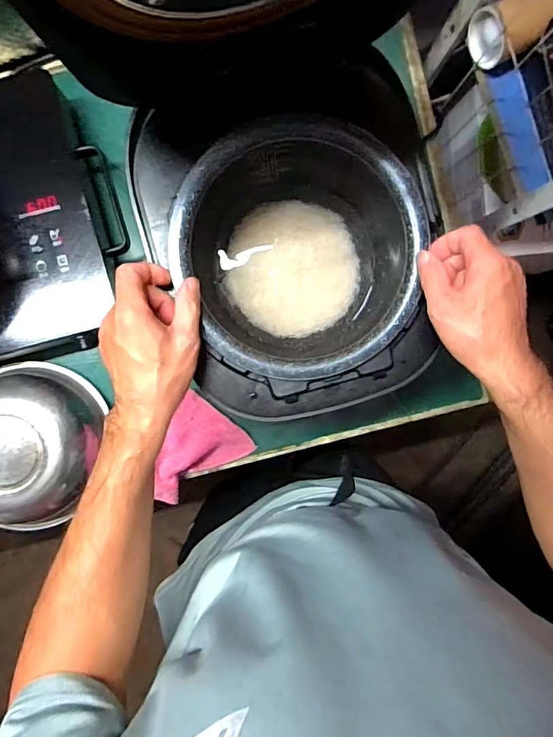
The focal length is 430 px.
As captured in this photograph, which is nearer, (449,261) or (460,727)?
(460,727)

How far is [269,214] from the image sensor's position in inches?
19.40

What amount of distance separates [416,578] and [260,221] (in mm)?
383

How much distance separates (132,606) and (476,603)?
26.7 cm

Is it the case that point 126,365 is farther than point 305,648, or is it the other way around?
point 126,365

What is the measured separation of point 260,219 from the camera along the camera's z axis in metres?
0.49

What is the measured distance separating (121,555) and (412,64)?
27.08 inches

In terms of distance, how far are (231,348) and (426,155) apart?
16.61 inches

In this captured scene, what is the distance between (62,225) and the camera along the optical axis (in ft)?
1.72

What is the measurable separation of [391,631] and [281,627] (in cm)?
6.9

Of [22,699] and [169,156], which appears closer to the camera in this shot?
[22,699]

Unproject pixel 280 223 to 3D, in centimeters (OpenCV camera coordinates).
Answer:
(0.5, -16.6, 49.5)

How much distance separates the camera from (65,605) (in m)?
0.33

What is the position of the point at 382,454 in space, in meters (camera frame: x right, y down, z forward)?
(0.359, 0.292, 1.470)

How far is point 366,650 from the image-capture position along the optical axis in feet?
0.82

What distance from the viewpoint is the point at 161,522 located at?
2.549ft

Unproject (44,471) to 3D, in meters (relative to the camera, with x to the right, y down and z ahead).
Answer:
(-0.282, 0.124, 0.526)

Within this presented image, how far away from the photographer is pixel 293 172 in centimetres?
47.3

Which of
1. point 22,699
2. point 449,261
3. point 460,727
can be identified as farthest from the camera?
point 449,261

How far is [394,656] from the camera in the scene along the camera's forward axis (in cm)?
24.2

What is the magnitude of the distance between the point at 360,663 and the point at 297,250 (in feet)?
1.30

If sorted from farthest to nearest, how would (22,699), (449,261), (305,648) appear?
(449,261) → (22,699) → (305,648)

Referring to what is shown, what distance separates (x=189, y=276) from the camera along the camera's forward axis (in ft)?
1.31
